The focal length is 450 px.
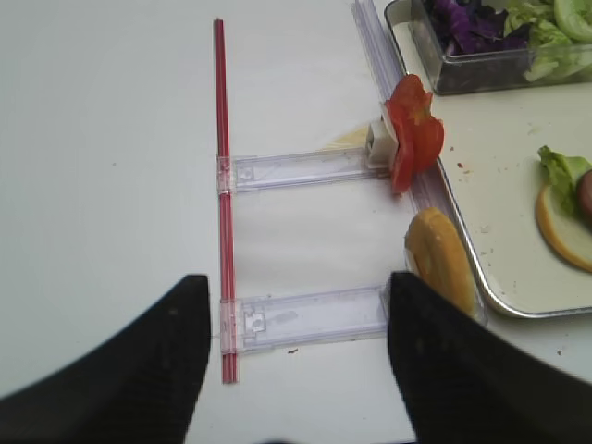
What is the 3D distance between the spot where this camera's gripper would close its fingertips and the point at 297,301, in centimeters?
22.4

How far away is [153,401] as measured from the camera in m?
0.077

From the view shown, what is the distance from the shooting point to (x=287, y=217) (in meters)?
0.379

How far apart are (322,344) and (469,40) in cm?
32.2

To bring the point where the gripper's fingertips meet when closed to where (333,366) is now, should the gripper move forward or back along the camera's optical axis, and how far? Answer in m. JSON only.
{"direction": "forward", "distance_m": 0.192}

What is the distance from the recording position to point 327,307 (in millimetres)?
336

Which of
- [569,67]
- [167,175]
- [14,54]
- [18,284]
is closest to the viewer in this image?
[18,284]

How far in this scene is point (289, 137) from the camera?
42.9 cm

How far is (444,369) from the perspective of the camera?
0.269 feet

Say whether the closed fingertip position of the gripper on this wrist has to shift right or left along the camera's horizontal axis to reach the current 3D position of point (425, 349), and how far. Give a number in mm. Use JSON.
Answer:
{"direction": "right", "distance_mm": 25}

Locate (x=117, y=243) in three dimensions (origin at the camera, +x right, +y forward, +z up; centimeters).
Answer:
(-14.6, 37.0, -3.5)

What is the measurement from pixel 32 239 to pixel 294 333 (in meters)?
0.229

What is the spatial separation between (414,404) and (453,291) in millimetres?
159

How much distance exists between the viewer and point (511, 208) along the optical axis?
0.378 metres

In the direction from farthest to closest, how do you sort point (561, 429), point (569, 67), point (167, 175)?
point (569, 67)
point (167, 175)
point (561, 429)

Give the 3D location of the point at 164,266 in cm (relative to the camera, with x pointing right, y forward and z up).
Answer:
(-10.5, 35.8, -5.2)

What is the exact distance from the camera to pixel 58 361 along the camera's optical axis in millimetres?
320

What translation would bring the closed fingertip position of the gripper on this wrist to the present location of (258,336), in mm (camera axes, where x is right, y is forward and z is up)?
(-29, 205, -69)

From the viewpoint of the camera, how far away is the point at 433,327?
0.088m

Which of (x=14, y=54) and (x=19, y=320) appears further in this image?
(x=14, y=54)

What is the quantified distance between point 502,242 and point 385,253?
9.3 centimetres

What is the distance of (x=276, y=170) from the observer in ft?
1.335

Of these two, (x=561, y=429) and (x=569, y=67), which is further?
(x=569, y=67)

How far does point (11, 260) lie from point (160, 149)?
0.151 metres

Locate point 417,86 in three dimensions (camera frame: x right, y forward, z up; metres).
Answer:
(0.102, 0.383, 0.096)

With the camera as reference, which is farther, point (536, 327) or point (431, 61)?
point (431, 61)

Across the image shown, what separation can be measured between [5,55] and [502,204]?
535 millimetres
